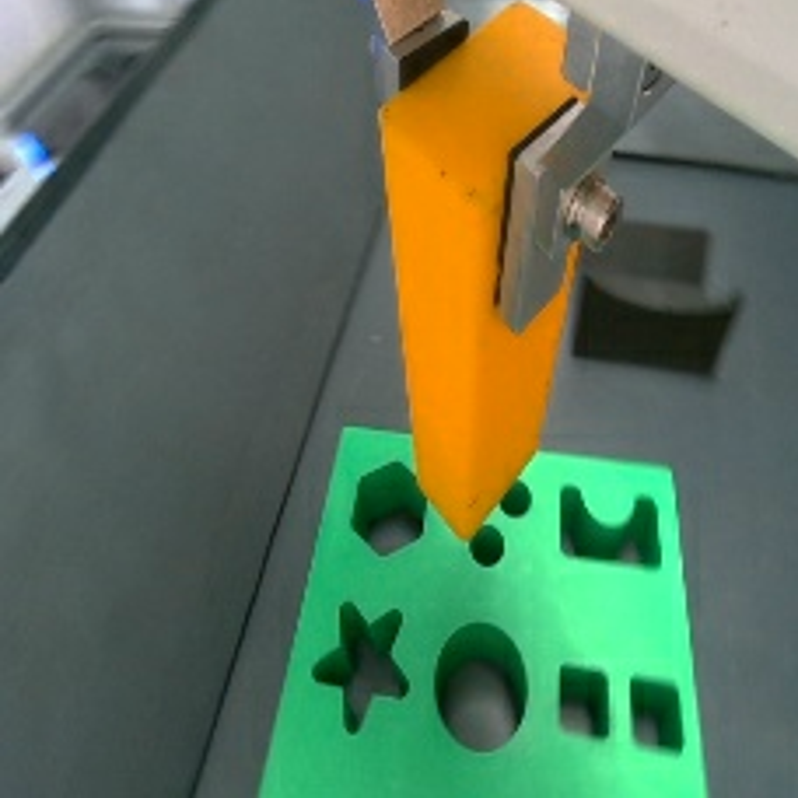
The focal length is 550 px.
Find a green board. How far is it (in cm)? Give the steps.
Location: (572, 596)
Opposite edges: (302, 614), (684, 614)
Size in pixels = 684 - 302 = 382 px
Real size ~ 22.8 cm
Distance = focal length * real size / size in pixels = 550 * 22.8 / 382 = 32.8 cm
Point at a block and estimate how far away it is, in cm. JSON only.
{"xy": [477, 390], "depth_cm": 15.9}
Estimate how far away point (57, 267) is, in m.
0.342
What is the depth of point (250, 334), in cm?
43.2
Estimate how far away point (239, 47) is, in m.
0.491
